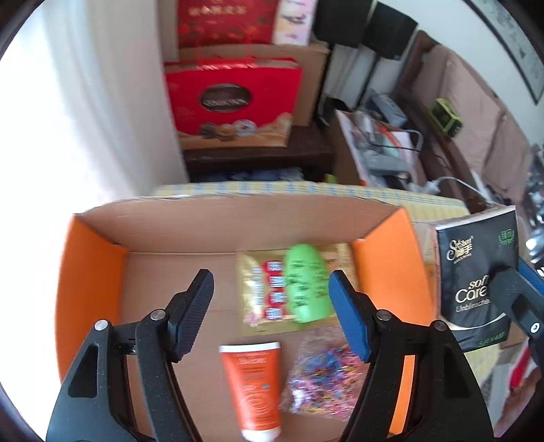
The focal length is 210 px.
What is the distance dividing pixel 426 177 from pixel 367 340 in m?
0.77

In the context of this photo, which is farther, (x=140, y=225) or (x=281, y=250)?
(x=281, y=250)

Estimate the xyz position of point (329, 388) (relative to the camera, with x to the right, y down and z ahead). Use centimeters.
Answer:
(5.5, 15.7, 14.2)

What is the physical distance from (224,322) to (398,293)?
0.538 ft

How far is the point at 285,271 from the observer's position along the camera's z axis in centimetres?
18.8

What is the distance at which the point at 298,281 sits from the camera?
176 millimetres

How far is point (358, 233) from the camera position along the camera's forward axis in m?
0.20

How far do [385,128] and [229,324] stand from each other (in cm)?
73.8

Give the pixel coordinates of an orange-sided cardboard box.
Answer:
(92,272)

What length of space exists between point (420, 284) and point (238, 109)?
1.537 ft

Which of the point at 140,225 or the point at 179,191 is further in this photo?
the point at 179,191

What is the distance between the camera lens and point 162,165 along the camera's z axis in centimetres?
36.8

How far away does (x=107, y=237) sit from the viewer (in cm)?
16.7

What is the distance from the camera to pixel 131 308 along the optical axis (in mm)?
174

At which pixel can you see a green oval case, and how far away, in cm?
[306, 282], 17.3 cm

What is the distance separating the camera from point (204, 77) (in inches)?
13.36

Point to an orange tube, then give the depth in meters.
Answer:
[253,384], 0.138 meters

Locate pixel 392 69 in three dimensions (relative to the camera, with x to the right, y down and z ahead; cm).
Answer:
(57.8, -70.6, 67.8)

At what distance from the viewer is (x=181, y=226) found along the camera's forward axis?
167 millimetres

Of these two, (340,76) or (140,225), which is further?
(340,76)

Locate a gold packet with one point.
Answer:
(258, 292)
